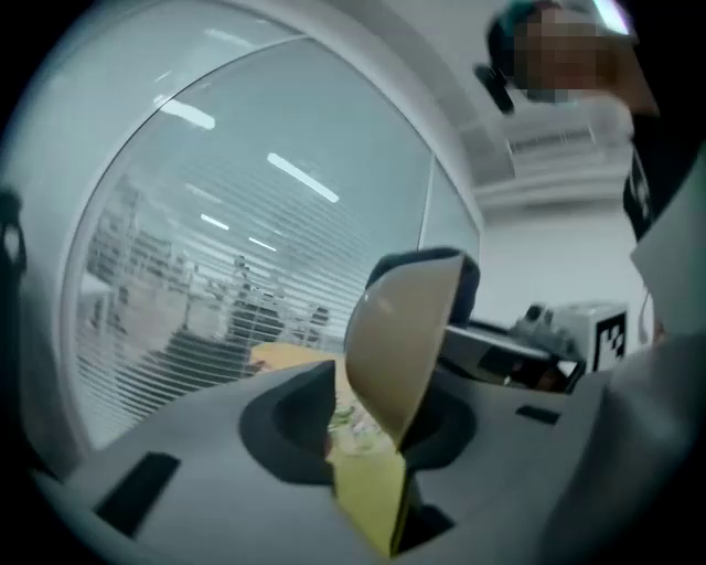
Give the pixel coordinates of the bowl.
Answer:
(404, 332)

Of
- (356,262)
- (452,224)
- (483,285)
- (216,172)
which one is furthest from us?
(483,285)

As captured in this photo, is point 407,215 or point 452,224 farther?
point 452,224

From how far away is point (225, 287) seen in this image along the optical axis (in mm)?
330

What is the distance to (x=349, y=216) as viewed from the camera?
521 millimetres

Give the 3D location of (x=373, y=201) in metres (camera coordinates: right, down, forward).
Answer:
(0.070, -0.299, 0.582)

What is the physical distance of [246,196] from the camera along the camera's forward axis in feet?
1.120

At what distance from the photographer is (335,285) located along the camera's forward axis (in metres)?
0.498

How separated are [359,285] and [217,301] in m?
0.403

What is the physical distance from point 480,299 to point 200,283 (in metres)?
1.836

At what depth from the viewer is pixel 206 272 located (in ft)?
0.997

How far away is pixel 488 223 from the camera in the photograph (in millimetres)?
1509

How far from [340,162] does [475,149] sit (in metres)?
1.848

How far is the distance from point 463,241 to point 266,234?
131.6cm

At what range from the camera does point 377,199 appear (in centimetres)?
59.5

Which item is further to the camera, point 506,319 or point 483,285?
point 483,285

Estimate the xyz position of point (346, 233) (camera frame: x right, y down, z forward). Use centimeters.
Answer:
(-2.4, -15.4, 51.8)

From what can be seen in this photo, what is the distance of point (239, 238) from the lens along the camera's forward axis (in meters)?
0.343
